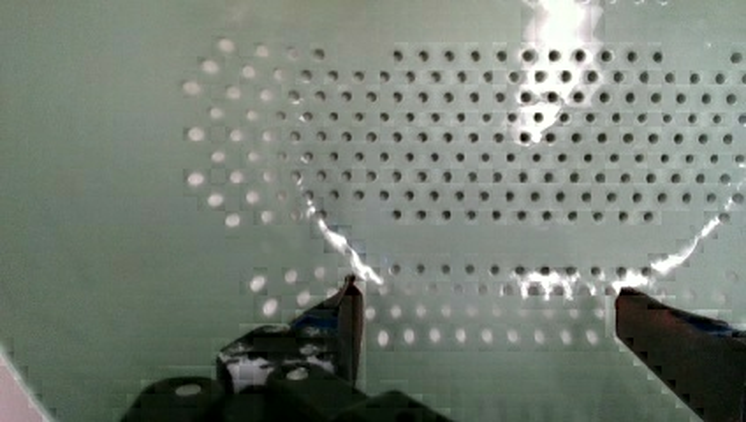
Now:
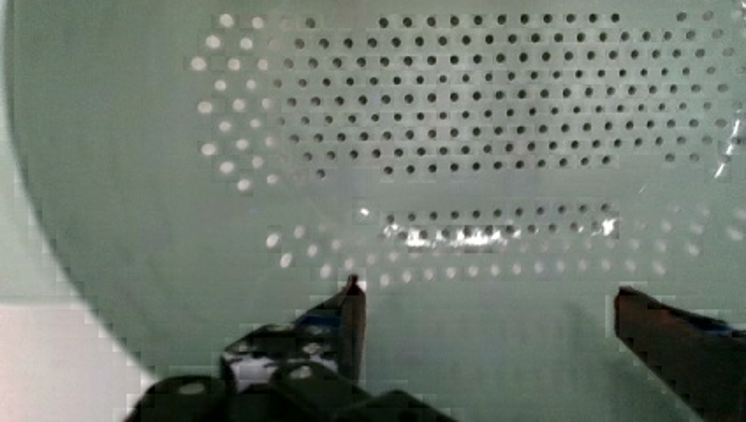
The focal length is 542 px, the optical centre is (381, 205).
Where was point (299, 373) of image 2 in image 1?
on the gripper
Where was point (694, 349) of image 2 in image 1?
on the gripper
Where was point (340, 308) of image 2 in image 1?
on the gripper
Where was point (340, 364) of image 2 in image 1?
on the gripper
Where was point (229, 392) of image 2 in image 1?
on the gripper
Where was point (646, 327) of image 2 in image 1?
on the gripper
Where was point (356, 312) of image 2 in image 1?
on the gripper
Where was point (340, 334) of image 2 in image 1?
on the gripper
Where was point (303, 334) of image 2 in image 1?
on the gripper
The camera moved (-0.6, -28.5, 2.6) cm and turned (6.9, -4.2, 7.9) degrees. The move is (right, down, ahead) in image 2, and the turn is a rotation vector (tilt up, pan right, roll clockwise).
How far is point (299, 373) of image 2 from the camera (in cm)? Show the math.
In image 1: it moves with the camera, so can't triangulate
Estimated depth ~ 10.3 cm
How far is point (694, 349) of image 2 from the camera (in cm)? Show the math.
In image 1: it moves with the camera, so can't triangulate
Estimated depth ~ 13.1 cm
